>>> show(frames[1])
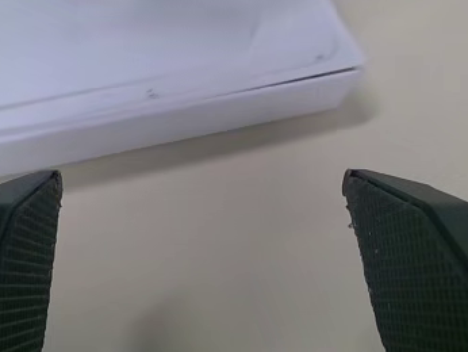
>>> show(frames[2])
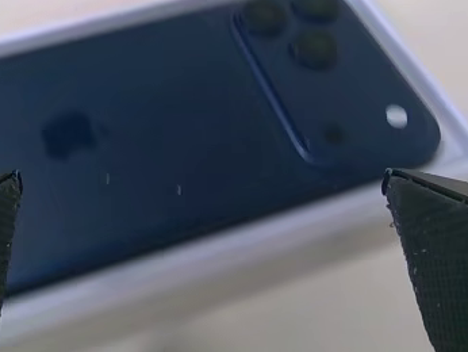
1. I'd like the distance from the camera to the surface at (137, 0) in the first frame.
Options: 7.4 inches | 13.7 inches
7.4 inches
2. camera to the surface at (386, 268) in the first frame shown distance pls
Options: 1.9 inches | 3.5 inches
3.5 inches
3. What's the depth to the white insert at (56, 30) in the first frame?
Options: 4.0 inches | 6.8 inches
6.8 inches
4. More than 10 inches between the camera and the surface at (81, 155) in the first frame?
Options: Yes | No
No
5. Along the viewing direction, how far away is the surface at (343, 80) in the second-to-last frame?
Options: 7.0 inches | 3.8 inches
7.0 inches
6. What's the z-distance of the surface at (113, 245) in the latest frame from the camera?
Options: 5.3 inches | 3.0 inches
5.3 inches
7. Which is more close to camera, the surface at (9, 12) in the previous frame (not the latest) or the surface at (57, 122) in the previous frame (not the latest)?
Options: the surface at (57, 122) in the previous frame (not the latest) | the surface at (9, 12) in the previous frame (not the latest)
the surface at (57, 122) in the previous frame (not the latest)
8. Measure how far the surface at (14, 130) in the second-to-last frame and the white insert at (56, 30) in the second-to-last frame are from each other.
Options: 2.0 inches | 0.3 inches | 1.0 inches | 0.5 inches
2.0 inches
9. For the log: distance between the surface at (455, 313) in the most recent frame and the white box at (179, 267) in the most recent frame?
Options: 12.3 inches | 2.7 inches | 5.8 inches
2.7 inches
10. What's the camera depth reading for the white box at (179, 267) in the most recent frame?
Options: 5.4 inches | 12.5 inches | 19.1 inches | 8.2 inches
5.4 inches
